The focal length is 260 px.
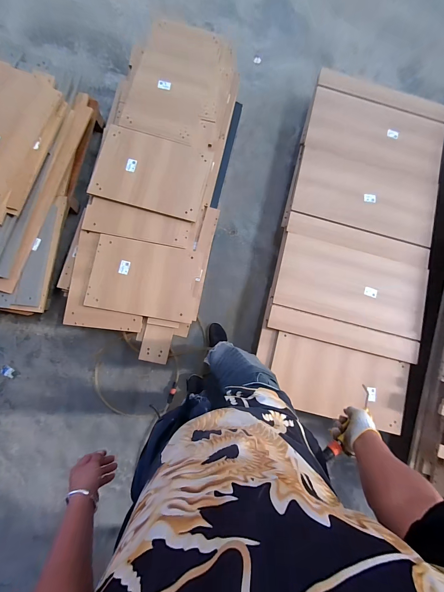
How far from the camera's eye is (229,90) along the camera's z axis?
1.296 metres

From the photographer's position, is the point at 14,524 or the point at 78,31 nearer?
the point at 14,524

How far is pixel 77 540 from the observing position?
42.9cm

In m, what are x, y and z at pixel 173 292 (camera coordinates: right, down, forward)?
(-0.215, -0.014, 1.144)

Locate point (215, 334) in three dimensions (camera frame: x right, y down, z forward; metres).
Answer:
(-0.034, 0.197, 1.319)

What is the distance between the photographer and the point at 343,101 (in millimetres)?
1264

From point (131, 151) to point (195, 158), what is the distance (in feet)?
0.959

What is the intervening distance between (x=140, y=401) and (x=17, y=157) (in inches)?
47.07

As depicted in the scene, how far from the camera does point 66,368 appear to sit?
1248 millimetres

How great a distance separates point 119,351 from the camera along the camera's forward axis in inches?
49.95

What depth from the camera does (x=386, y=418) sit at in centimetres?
113.2

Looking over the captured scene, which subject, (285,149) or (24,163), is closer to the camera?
(24,163)

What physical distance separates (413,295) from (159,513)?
1344 mm

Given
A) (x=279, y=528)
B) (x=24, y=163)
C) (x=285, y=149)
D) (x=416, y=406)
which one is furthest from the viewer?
(x=285, y=149)

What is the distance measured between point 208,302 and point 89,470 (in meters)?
0.869

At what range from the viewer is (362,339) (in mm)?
1185

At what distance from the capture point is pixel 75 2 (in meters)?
1.481

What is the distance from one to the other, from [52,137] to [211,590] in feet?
4.968

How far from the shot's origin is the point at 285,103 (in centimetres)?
150.2

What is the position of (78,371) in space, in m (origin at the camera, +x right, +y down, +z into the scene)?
(-0.703, 0.369, 1.251)

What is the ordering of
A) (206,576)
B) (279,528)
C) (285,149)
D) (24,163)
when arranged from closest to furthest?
(206,576) → (279,528) → (24,163) → (285,149)

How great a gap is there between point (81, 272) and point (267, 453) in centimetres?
106.5
